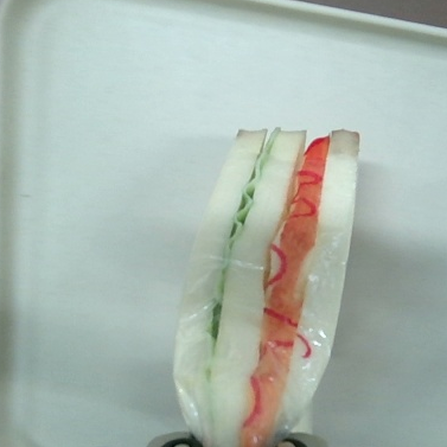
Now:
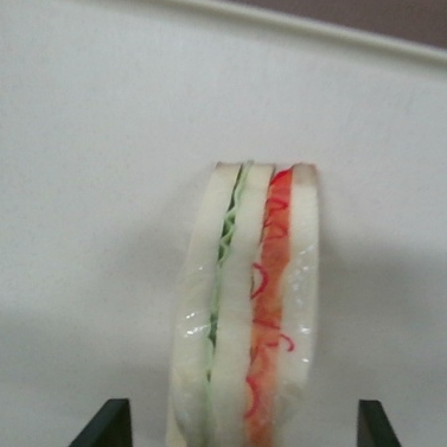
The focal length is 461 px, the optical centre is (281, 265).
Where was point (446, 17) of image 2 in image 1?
out of view
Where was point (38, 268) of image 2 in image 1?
[150, 268]
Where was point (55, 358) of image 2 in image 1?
[163, 354]
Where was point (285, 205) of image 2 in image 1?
moved
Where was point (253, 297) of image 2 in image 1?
moved
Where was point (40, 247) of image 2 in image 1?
[153, 248]
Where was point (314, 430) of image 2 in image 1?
[409, 422]
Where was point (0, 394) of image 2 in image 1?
[111, 387]
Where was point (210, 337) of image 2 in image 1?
moved
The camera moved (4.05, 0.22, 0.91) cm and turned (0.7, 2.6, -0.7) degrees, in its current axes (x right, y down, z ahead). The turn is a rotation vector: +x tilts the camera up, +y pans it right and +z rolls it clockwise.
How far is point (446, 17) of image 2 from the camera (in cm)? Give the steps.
Match in image 1: out of view, so can't triangulate
Depth ~ 20.0 cm
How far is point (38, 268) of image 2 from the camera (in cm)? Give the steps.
Match in image 1: (150, 268)
Lens distortion: small
With the camera's turn undone = (150, 268) rotated by (-0.7, -2.6, 0.7) degrees = (127, 272)
Parallax in x = 127 - 38 = 89 px
Pixels from centre = 127 - 281 = -154 px
Depth = (focal length * move right - pixels from centre * move ahead) / parallax = (461 * 4.05 - (-154) * 0.91) / 89 = (1867.05 - (-140.14)) / 89 = 2007.19 / 89 = 22.6 cm
